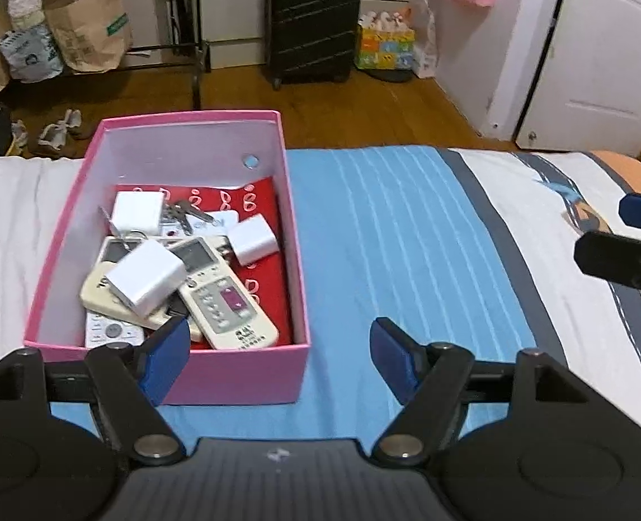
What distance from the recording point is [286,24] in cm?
136.4

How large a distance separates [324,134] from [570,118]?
39.00 inches

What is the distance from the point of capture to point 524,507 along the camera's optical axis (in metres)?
0.047

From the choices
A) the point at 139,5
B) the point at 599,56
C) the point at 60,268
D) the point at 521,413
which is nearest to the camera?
the point at 521,413

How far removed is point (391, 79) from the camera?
168.2 cm

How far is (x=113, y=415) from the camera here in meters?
0.065

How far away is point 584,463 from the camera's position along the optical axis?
0.052 m

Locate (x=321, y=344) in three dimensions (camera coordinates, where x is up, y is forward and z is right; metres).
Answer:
(-0.078, 0.384, 0.002)

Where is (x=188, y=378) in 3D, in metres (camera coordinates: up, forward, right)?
(-0.084, 0.277, -0.091)

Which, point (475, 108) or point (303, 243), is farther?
point (475, 108)

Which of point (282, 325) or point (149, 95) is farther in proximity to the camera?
point (149, 95)

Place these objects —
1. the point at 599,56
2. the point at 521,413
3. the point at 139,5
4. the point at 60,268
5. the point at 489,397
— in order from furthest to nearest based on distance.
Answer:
1. the point at 139,5
2. the point at 599,56
3. the point at 60,268
4. the point at 489,397
5. the point at 521,413

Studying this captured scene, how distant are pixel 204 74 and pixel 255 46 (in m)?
0.251

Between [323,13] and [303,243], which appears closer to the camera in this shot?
[303,243]

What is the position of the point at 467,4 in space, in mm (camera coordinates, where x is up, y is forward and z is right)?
(981, 1348, 607)

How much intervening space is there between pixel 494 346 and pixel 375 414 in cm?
14.3

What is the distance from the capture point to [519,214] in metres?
0.517

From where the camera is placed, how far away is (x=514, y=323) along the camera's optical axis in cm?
40.6

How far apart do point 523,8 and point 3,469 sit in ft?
5.042

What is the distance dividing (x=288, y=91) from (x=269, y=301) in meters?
1.363

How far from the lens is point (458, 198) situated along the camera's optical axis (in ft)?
1.758

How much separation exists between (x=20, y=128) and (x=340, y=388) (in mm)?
1448

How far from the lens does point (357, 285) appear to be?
0.431m
